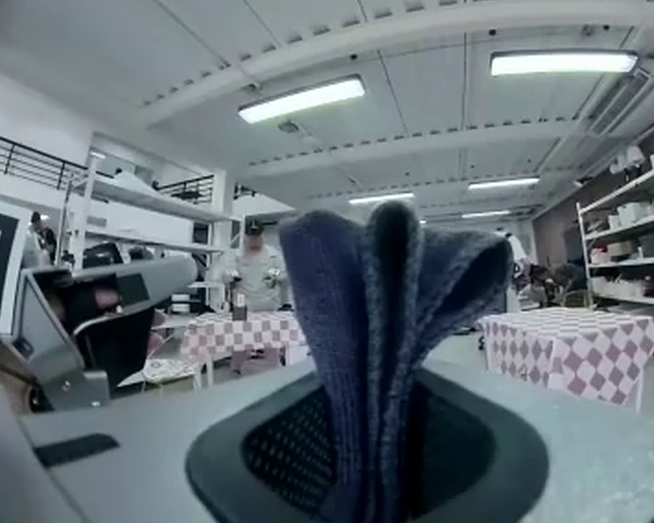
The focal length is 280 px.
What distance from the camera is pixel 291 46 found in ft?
5.976

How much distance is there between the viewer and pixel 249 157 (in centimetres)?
408.8

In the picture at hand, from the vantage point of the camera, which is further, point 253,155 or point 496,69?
point 253,155

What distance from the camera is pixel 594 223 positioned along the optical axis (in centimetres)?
301.4

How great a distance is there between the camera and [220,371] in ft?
10.314

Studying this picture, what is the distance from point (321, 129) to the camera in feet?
10.633

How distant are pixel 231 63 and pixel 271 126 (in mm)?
1134

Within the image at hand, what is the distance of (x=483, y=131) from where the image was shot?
9.624ft

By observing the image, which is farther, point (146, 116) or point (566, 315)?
point (146, 116)

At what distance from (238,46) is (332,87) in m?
0.889

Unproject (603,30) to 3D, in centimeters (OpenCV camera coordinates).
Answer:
(217.9, -180.1, 105.9)

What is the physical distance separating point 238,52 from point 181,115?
4.458ft

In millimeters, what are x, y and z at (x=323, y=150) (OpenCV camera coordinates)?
(-81, -1592, 3777)

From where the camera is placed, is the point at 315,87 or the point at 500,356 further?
the point at 315,87

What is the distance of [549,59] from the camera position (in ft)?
4.051

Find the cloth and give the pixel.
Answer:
(378, 347)

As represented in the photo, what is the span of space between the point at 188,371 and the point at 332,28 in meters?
2.638

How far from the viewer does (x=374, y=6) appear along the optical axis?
1.422 m
